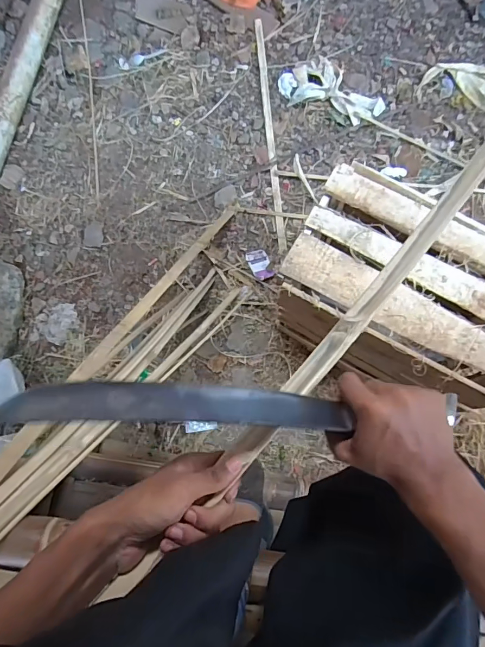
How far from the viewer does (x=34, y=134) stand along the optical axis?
142.3 cm

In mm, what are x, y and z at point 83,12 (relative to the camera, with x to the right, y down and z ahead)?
(-575, -1121, 1486)

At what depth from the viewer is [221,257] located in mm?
1289

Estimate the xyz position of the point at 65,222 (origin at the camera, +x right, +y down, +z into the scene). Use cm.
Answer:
(-57.7, -32.8, 134.2)

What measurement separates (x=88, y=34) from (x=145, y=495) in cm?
171.4

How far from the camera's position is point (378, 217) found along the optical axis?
33.88 inches

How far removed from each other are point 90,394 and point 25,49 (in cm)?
162.9

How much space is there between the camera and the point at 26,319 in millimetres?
1277

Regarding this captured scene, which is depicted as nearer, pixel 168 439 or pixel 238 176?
pixel 168 439

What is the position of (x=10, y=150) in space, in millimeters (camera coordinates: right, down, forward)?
(-776, -580, 1378)

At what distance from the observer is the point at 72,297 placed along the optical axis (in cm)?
127.5

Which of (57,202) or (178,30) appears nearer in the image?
(57,202)

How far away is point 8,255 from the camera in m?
1.33

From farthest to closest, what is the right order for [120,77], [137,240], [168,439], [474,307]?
1. [120,77]
2. [137,240]
3. [168,439]
4. [474,307]

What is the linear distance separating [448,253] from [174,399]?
0.73 meters

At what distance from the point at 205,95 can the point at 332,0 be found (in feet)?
2.01

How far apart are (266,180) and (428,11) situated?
3.036ft

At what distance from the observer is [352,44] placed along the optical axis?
1.47m

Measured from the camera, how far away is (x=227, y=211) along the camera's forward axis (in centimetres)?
131.1

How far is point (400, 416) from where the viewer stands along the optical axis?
1.114 feet

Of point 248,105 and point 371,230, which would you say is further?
point 248,105

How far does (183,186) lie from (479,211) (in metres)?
0.96

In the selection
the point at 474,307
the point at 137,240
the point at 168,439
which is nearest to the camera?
the point at 474,307
